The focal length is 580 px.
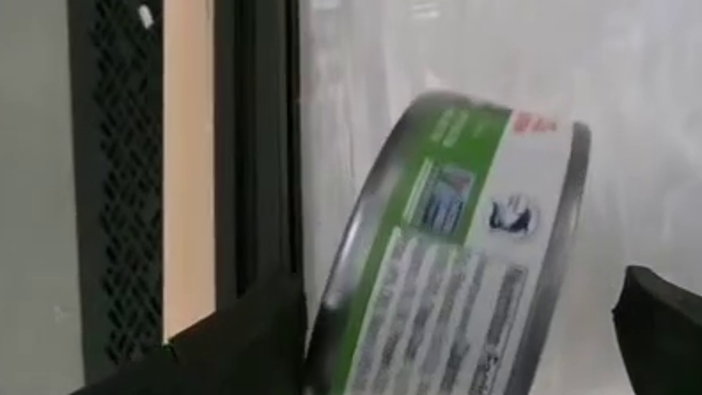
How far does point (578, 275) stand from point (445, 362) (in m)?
0.09

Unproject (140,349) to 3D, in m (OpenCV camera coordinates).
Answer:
(-0.172, 0.126, 0.490)

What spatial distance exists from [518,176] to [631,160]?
9.0 cm

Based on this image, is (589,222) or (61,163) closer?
(589,222)

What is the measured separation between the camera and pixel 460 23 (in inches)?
6.80

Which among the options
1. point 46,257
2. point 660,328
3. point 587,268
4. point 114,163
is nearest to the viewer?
point 660,328

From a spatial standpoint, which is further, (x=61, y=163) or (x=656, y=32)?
(x=61, y=163)

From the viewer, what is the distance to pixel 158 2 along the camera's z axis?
496 millimetres

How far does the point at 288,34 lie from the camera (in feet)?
0.59

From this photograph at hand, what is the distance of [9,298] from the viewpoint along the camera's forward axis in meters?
1.19

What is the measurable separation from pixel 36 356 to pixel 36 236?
0.769ft

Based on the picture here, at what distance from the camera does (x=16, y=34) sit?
1.24 m

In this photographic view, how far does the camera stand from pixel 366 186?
3.70 inches

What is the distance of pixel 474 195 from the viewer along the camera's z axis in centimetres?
8.7

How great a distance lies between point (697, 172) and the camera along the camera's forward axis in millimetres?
155

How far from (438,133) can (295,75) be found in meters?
0.10

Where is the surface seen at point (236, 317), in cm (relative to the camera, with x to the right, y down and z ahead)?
(-1.6, 1.8, 8.5)
